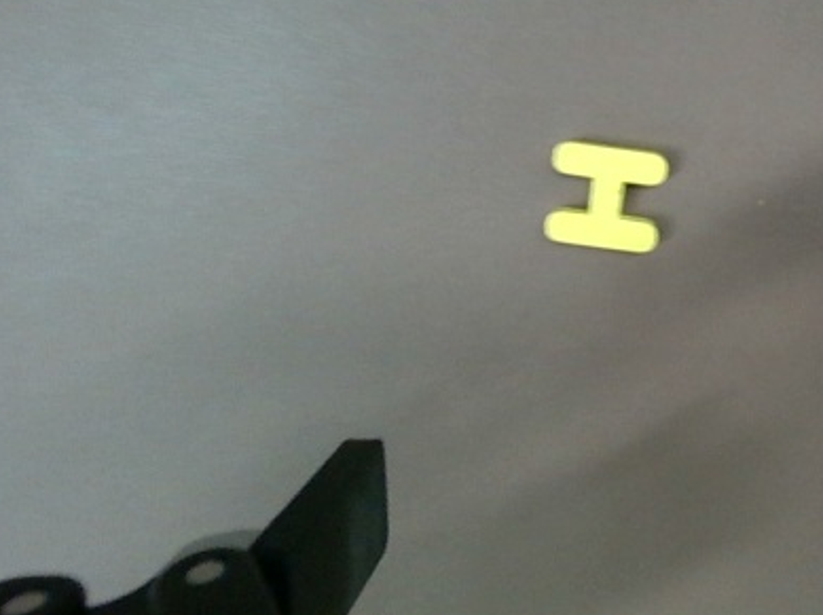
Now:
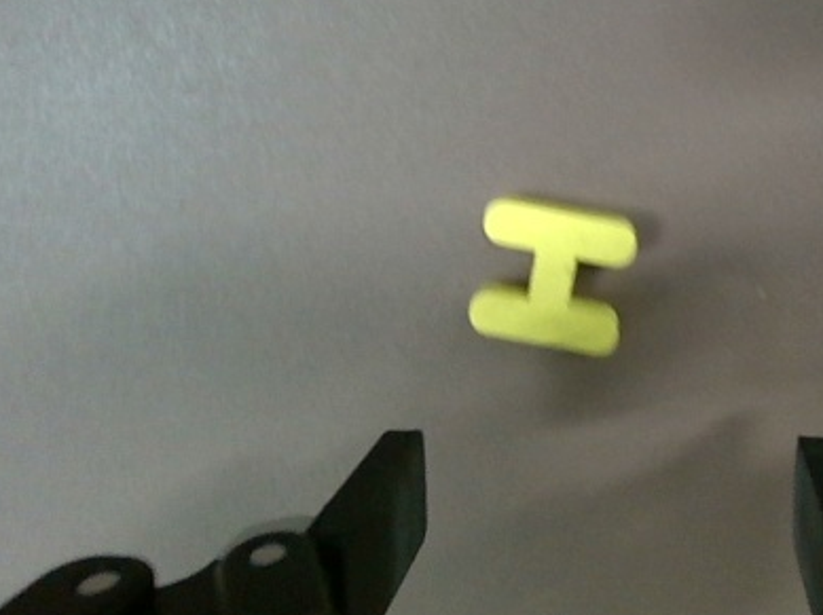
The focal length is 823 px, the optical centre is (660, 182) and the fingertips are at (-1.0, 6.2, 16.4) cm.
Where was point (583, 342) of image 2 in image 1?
[630, 243]
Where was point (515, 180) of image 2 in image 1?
[574, 128]
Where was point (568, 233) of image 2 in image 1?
[616, 164]
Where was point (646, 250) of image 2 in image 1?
[674, 173]
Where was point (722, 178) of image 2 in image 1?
[727, 116]
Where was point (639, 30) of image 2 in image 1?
[659, 11]
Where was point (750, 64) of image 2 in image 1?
[742, 31]
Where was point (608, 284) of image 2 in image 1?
[646, 200]
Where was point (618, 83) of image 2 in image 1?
[647, 51]
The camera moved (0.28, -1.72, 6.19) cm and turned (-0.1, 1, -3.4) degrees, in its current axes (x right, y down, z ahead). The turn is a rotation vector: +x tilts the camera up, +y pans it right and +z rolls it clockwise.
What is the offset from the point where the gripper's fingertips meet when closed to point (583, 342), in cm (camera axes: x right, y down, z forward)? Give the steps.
In image 1: (630, 243)
Lens distortion: small
Corrected for the turn = (630, 243) rotated by (0.1, -1, 3.4) degrees = (612, 239)
Parallax in y = 239 - 342 = -103 px
Pixels from centre = 239 - 182 = 57 px
Depth = (focal length × move down - pixels from centre × move ahead) / parallax = (823 × (-1.72) - 57 × 6.19) / (-103) = (-1415.56 - 352.83) / (-103) = -1768.39 / (-103) = 17.2 cm
Right of the camera = (x - centre x) × depth / focal length = (583 - 660) × 17.2 / 823 = -1.6 cm
Down from the camera = (y - centre y) × depth / focal length = (342 - 182) × 17.2 / 823 = 3.3 cm
Offset = (right, down, depth) - fingertips = (-1.6, 3.3, 17.2) - (-1.0, 6.2, 16.4) = (-0.6, -2.9, 0.8) cm
Is that point where the fingertips would close? no
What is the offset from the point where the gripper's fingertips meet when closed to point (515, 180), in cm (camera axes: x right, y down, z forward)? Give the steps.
In image 1: (574, 128)
Lens distortion: small
Corrected for the turn = (574, 128) rotated by (0.1, -1, 3.4) degrees = (563, 121)
Parallax in y = 121 - 180 = -59 px
Pixels from centre = 121 - 182 = -61 px
Depth = (focal length × move down - pixels from centre × move ahead) / parallax = (823 × (-1.72) - (-61) × 6.19) / (-59) = (-1415.56 - (-377.59)) / (-59) = -1037.97 / (-59) = 17.6 cm
Right of the camera = (x - centre x) × depth / focal length = (515 - 660) × 17.6 / 823 = -3.1 cm
Down from the camera = (y - centre y) × depth / focal length = (180 - 182) × 17.6 / 823 = 0.0 cm
Offset = (right, down, depth) - fingertips = (-3.1, 0.0, 17.6) - (-1.0, 6.2, 16.4) = (-2.1, -6.2, 1.2) cm
Is that point where the fingertips would close? no
